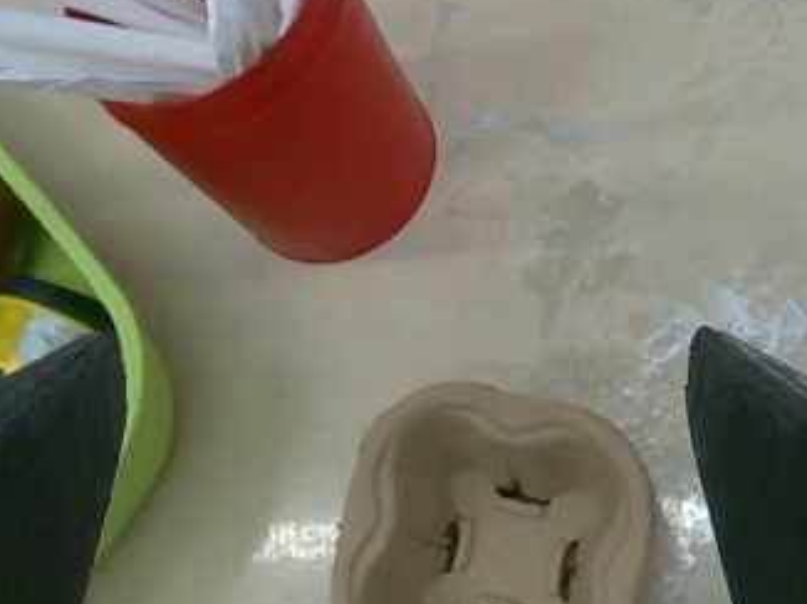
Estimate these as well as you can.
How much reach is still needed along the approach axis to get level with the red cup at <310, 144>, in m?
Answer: Estimated 0.185 meters.
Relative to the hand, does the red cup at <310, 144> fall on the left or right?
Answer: Hmm, left.
